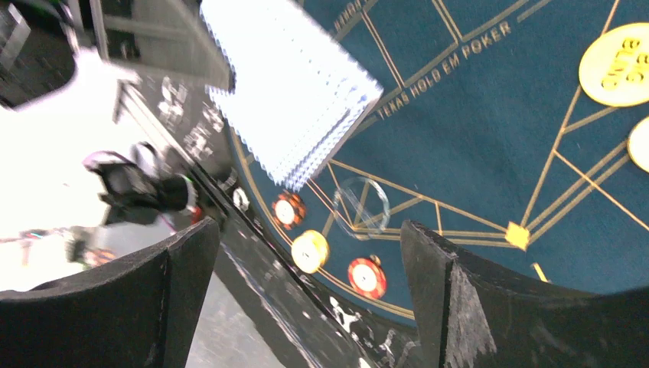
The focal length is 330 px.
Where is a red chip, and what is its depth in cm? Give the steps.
Location: (368, 281)
Opposite edges: (367, 259), (367, 297)
Size in pixels = 297 − 259 = 38 px
True size ≈ 4.1 cm
Distance = focal length × true size / size in pixels = 330 × 4.1 / 38 = 35.6 cm
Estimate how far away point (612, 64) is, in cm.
21.9
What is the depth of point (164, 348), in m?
0.096
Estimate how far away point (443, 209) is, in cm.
30.1
